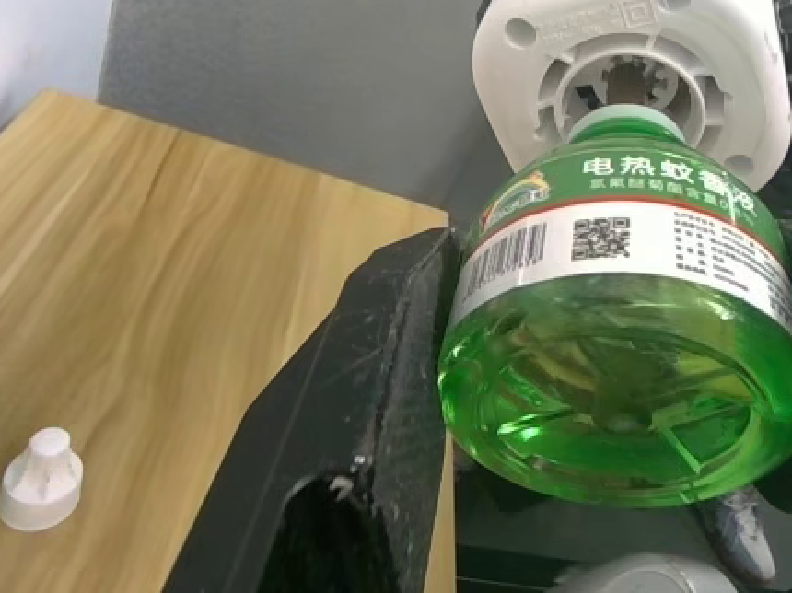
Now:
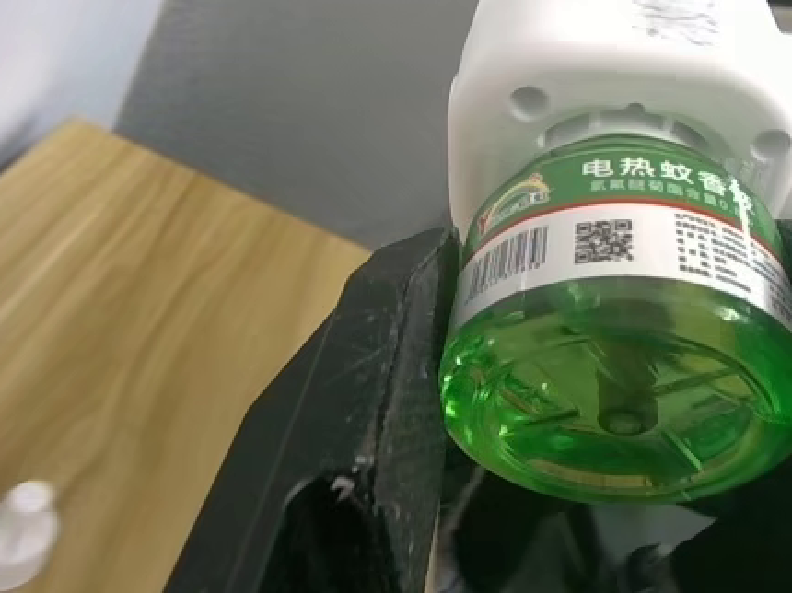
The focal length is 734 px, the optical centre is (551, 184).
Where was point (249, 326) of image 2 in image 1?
[250, 269]
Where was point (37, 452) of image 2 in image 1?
[58, 404]
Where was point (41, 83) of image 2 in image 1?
[6, 57]
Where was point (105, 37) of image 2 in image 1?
[66, 5]
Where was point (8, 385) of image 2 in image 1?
[20, 347]
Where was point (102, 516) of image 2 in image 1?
[128, 455]
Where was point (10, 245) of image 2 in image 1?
[2, 218]
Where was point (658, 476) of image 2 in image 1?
on the gripper
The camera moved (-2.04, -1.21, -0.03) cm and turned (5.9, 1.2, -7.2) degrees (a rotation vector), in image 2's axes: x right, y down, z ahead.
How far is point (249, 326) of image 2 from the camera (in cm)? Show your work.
In image 1: (250, 269)
Lens distortion: small
Corrected for the turn = (250, 269) rotated by (-5.9, -1.2, 7.2) degrees = (214, 307)
Disparity in x = 214 - 249 = -35 px
Pixels from centre = 214 - 551 = -337 px
Depth = (focal length * move right - pixels from centre * move ahead) / disparity = (734 * (-2.04) - (-337) * (-0.03)) / (-35) = (-1497.36 - 10.11) / (-35) = -1507.47 / (-35) = 43.1 cm
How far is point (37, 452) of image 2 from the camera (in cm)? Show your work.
In image 1: (58, 404)
Lens distortion: small
Corrected for the turn = (58, 404) rotated by (-5.9, -1.2, 7.2) degrees = (-11, 424)
Disparity in x = -11 - 37 = -48 px
Pixels from centre = -11 - 551 = -562 px
Depth = (focal length * move right - pixels from centre * move ahead) / disparity = (734 * (-2.04) - (-562) * (-0.03)) / (-48) = (-1497.36 - 16.86) / (-48) = -1514.22 / (-48) = 31.5 cm
